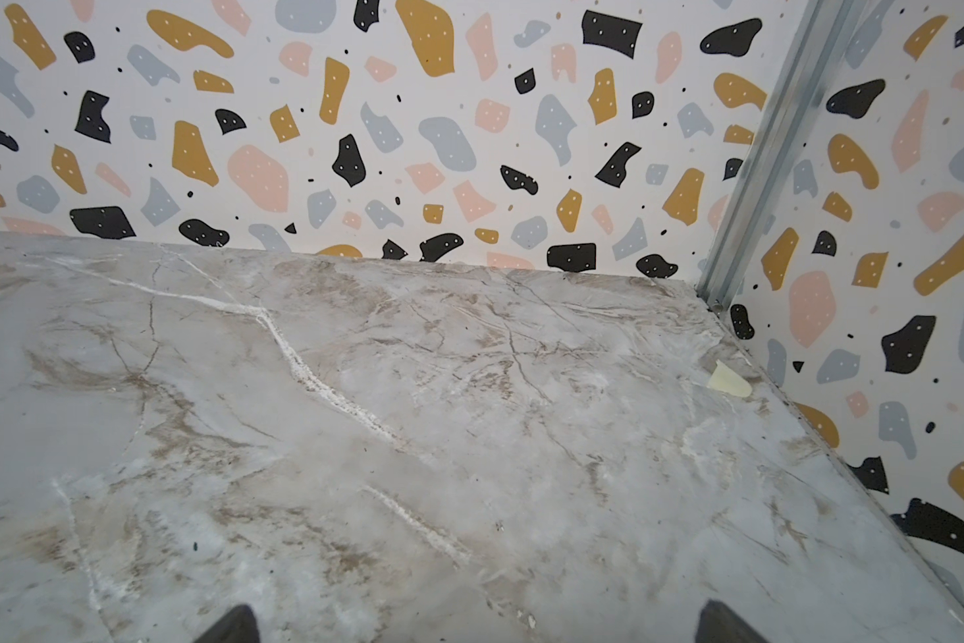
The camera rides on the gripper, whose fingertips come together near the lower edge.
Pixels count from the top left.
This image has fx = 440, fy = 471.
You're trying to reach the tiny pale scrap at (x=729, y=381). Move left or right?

right

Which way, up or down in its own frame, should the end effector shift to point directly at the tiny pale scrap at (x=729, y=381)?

down

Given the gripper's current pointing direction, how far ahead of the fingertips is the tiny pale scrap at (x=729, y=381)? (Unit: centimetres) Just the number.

24.4

